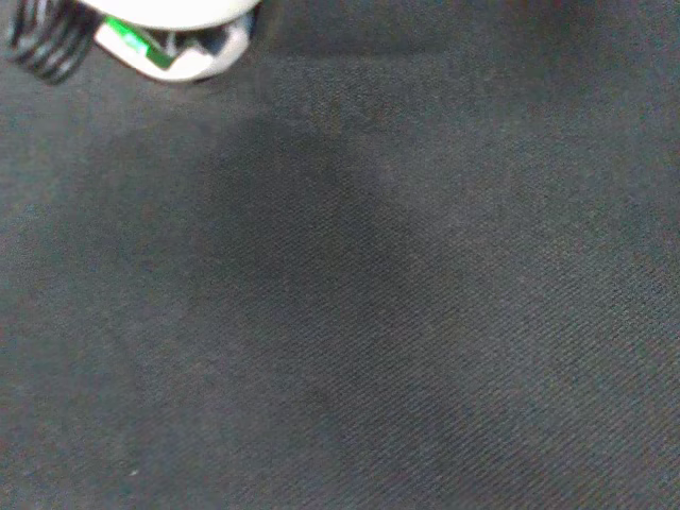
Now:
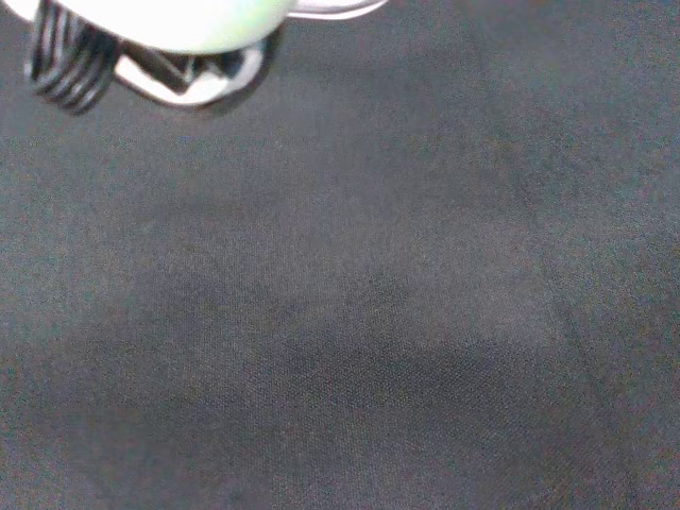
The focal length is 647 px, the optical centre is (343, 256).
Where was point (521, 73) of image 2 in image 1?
out of view
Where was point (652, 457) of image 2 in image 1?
out of view
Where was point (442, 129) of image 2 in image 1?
out of view
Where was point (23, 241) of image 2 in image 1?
out of view
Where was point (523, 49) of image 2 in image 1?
out of view
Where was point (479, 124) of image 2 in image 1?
out of view
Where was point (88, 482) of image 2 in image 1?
[105, 333]
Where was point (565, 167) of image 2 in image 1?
out of view
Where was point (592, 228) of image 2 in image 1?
out of view
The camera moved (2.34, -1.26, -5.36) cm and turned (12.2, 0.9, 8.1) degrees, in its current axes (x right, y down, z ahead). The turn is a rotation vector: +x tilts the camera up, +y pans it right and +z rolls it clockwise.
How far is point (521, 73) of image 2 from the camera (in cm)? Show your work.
Same point in image 1: out of view, so can't triangulate
Depth ≈ 24.0 cm
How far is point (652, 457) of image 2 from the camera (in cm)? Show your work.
Same point in image 1: out of view, so can't triangulate
Depth ≈ 15.7 cm
